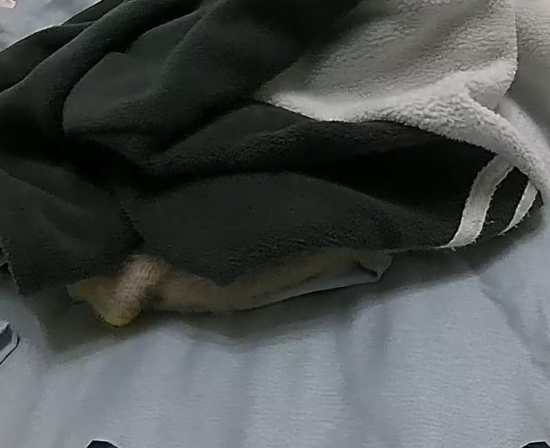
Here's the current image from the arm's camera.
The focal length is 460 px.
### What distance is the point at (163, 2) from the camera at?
18 centimetres, roughly.

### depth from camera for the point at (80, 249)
I'd estimate 14 centimetres.

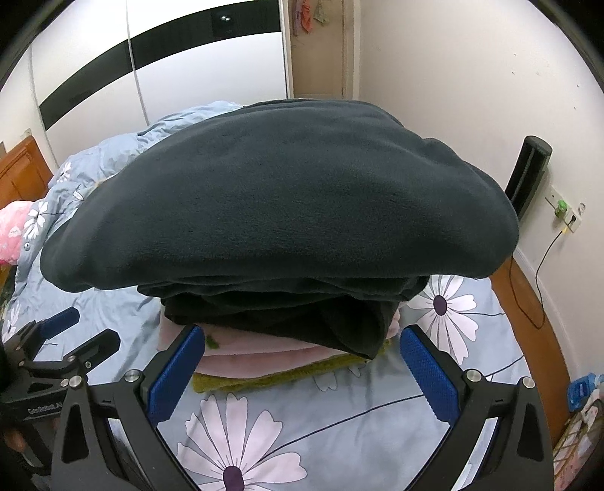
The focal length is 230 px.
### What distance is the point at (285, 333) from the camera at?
17 centimetres, roughly.

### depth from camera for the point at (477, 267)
I'd estimate 10 centimetres.

